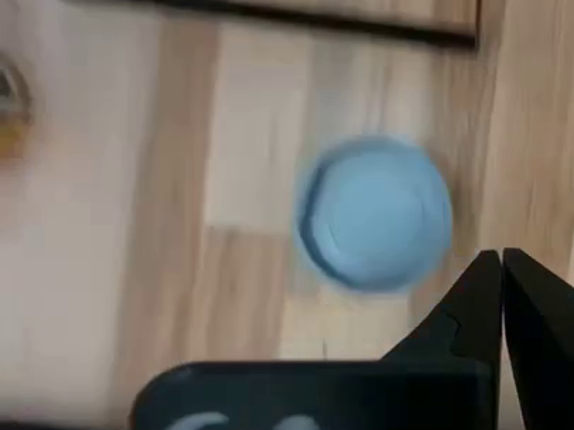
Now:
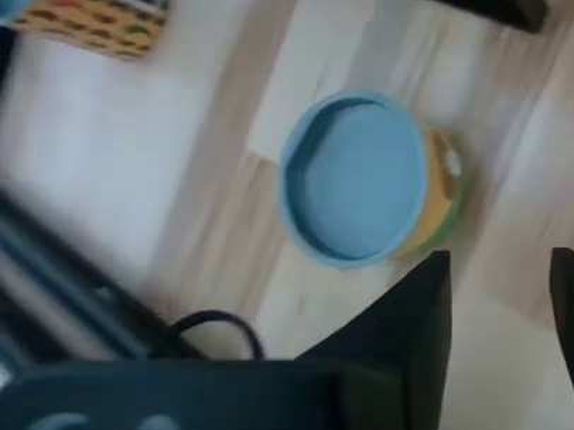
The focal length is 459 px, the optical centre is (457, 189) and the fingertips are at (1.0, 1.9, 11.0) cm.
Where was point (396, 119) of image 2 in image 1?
[397, 154]
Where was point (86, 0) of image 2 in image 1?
out of view
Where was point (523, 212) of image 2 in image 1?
[507, 205]
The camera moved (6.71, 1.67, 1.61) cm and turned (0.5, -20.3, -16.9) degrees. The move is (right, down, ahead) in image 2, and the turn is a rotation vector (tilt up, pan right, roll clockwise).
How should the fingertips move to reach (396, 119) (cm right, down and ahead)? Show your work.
Same point in image 1: (397, 154)
Lens distortion: small
Without the rotation = (397, 154) rotated by (-0.5, 20.3, 16.9) degrees = (572, 165)
Parallax in x = 572 - 396 = 176 px
Pixels from centre = 572 - 457 = 115 px
Depth = (focal length * move right - pixels from centre * move ahead) / parallax = (459 * 6.71 - 115 * 1.61) / 176 = (3079.89 - 185.15) / 176 = 2894.74 / 176 = 16.4 cm
Right of the camera = (x - centre x) * depth / focal length = (396 - 457) * 16.4 / 459 = -2.2 cm
Down from the camera = (y - centre y) * depth / focal length = (119 - 189) * 16.4 / 459 = -2.5 cm
Offset = (right, down, depth) - fingertips = (-2.2, -2.5, 16.4) - (1.0, 1.9, 11.0) = (-3.2, -4.4, 5.4) cm
Would the fingertips close on that exact spot? no
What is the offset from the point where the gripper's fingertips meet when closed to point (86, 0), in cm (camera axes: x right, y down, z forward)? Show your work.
Same point in image 1: out of view, so can't triangulate
Depth ~ 22.4 cm
Right of the camera ~ -18.3 cm
Down from the camera ~ -9.3 cm
Offset = (right, down, depth) - fingertips = (-18.3, -9.3, 22.4) - (1.0, 1.9, 11.0) = (-19.3, -11.2, 11.4) cm
Would the fingertips close on that exact spot? no
